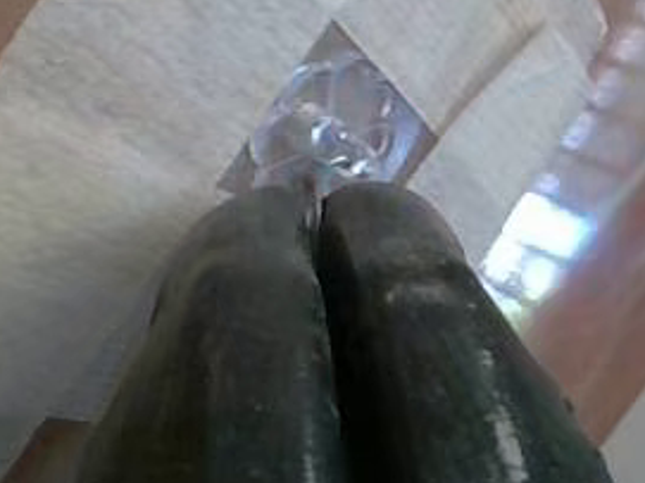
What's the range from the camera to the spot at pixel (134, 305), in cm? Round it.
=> Approx. 11 centimetres
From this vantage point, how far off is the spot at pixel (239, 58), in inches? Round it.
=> Approx. 4 inches
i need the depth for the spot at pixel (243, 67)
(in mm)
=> Approx. 108 millimetres
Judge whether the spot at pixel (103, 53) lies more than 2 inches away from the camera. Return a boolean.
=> True
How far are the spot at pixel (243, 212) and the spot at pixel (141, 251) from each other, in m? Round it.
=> Approx. 0.02 metres
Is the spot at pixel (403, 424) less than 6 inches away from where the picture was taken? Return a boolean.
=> True
